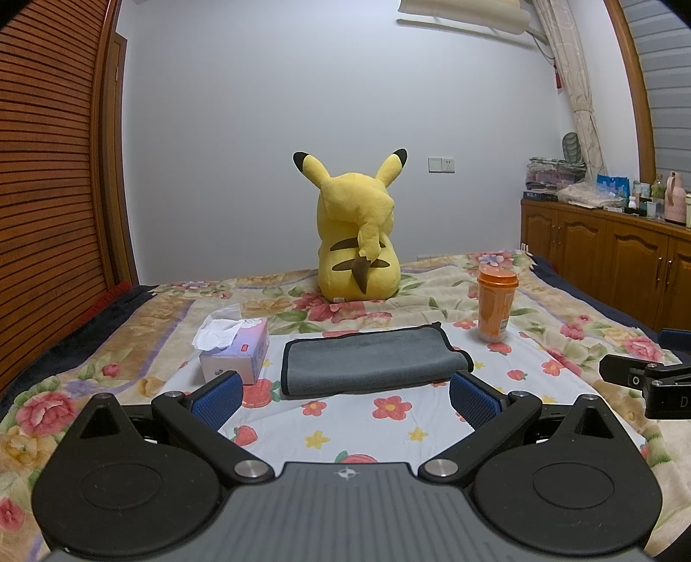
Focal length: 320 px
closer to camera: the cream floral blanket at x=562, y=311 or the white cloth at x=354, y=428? the white cloth
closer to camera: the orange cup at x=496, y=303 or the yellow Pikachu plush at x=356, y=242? the orange cup
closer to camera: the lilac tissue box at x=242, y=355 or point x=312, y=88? the lilac tissue box at x=242, y=355
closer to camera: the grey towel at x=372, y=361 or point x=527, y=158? the grey towel at x=372, y=361
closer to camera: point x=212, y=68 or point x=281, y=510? point x=281, y=510
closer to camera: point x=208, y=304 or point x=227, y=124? point x=208, y=304
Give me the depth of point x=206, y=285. 103.6 cm
